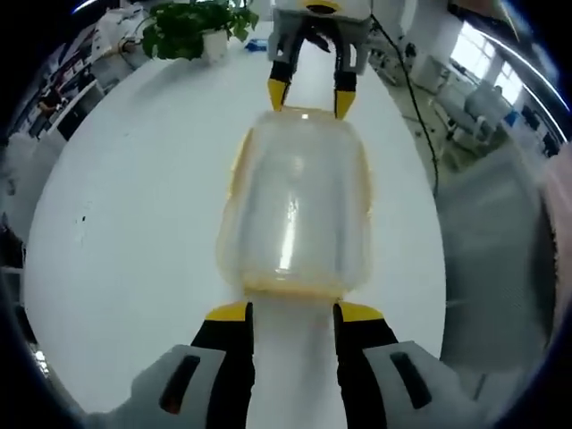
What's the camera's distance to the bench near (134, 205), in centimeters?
The depth is 20.1 centimeters.
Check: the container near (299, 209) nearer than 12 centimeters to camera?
no
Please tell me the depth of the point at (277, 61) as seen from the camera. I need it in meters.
The camera is 0.150 meters from the point at (277, 61).
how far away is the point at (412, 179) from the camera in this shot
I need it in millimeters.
249 millimeters.
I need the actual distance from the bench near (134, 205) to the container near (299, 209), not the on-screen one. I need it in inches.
They're about 9.2 inches apart.
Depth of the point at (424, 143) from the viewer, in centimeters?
That's 149.1 centimeters.
